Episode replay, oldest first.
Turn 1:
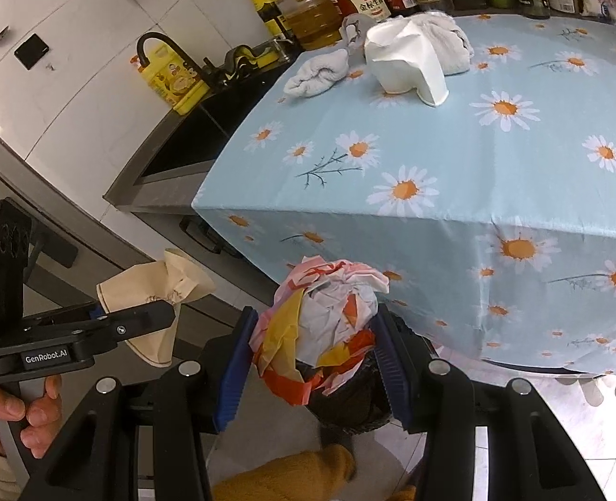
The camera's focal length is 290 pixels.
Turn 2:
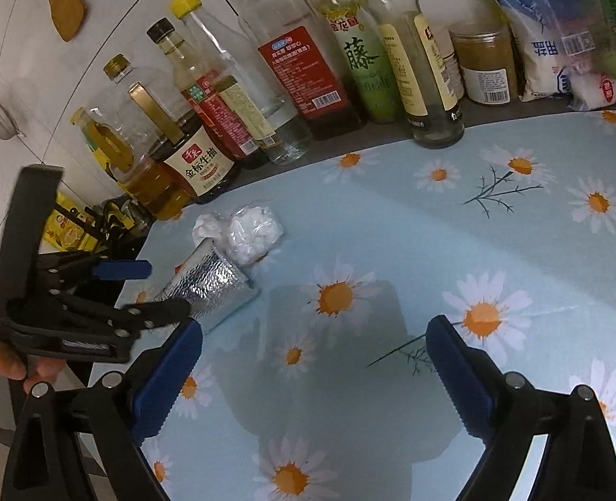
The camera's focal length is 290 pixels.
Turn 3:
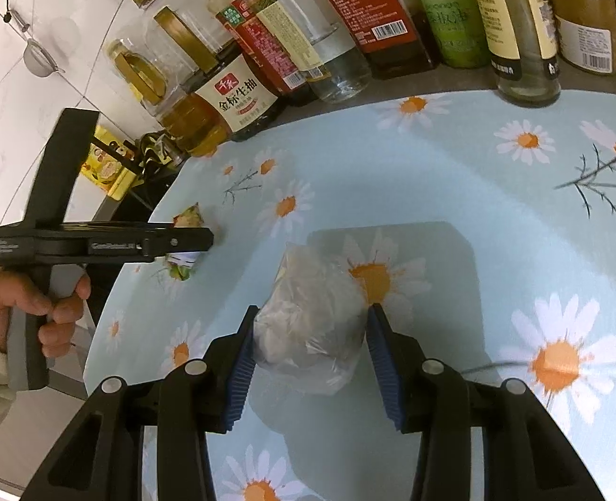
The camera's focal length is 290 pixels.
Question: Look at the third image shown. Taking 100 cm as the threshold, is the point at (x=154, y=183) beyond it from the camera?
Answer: No

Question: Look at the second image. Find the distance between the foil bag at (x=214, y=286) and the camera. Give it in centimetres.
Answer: 22.3 cm

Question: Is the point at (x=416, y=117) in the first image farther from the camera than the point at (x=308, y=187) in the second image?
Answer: No

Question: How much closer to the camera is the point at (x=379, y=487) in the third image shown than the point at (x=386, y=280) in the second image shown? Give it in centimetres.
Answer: 10.6 cm

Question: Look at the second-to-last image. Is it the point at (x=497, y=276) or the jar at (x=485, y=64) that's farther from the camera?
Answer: The jar at (x=485, y=64)

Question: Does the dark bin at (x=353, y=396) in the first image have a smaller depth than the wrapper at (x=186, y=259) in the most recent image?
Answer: No

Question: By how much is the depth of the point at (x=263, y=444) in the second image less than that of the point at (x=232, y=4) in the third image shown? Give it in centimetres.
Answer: 3.6 cm

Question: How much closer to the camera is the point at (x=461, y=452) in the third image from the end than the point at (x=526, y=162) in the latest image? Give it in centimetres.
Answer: 8.2 cm

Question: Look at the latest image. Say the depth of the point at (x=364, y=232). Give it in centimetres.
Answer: 17.1 cm

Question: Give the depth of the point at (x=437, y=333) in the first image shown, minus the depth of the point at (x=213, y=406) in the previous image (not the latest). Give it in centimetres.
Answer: 24.7 cm

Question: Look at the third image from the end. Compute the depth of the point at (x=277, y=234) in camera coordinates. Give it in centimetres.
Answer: 34.8 cm

